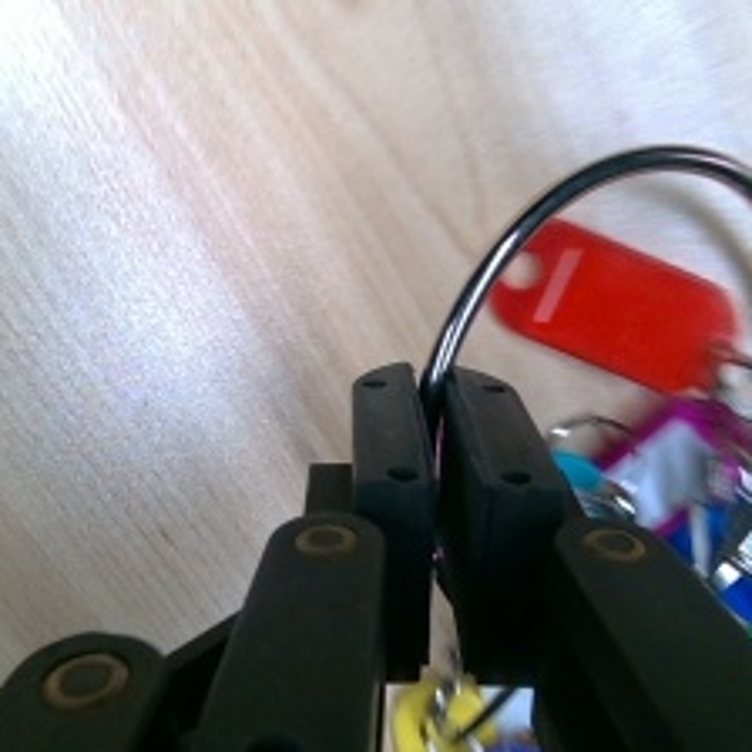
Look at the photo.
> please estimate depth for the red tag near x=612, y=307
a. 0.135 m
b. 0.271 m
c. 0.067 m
a
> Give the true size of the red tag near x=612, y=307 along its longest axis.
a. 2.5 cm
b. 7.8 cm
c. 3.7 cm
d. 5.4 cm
c
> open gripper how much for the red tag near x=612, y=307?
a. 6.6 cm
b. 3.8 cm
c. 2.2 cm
c
